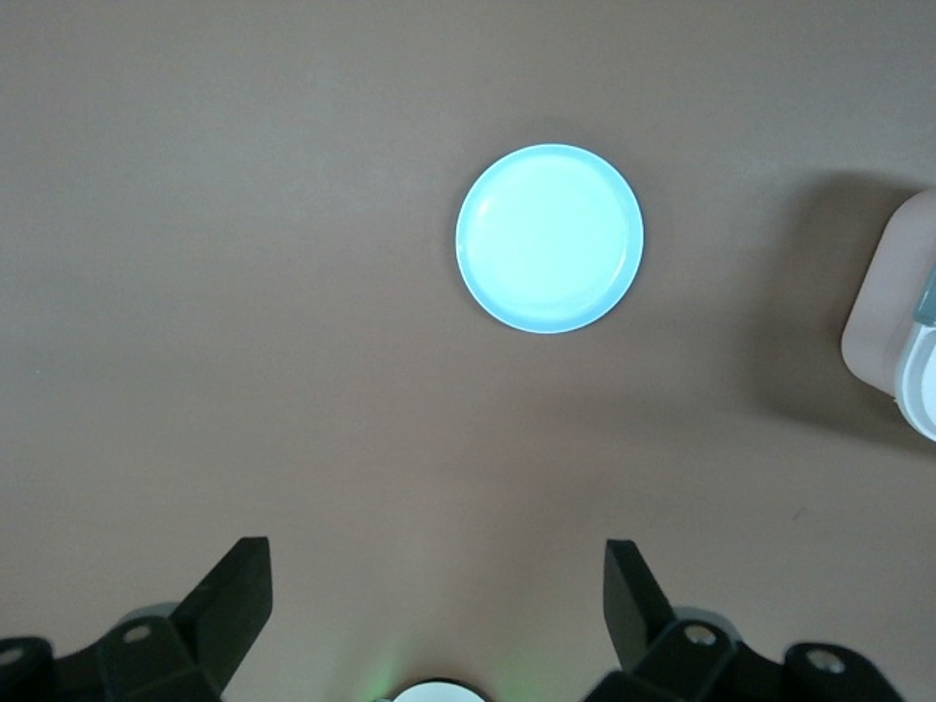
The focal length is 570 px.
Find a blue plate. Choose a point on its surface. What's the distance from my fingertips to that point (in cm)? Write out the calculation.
Where the fingertips would meet: at (437, 571), depth ≈ 16.4 cm
Blue plate: at (550, 223), depth ≈ 57.4 cm
Ahead = object depth - fingertip depth = 57.4 - 16.4 = 41.0 cm
Right of the fingertips ≈ 8.9 cm
Down from the fingertips ≈ -19.8 cm
Distance = sqrt(ahead^2 + right^2 + down^2) = sqrt(41.0^2 + 8.9^2 + (-19.8)^2) = 46.4 cm
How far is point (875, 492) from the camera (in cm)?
61.3
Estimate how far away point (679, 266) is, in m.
0.579
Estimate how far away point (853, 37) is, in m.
0.522
